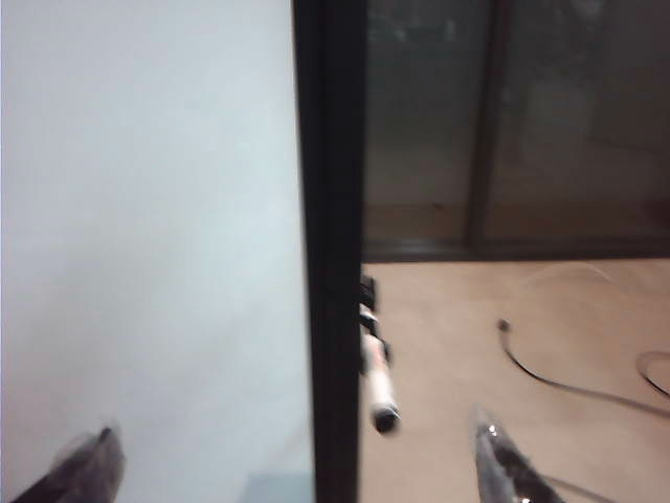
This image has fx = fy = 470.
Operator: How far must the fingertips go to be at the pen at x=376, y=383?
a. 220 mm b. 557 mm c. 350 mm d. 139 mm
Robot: a. 220 mm
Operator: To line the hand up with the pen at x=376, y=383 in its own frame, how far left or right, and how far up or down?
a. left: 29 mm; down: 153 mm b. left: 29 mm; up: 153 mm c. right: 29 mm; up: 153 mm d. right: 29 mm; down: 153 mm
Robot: d. right: 29 mm; down: 153 mm
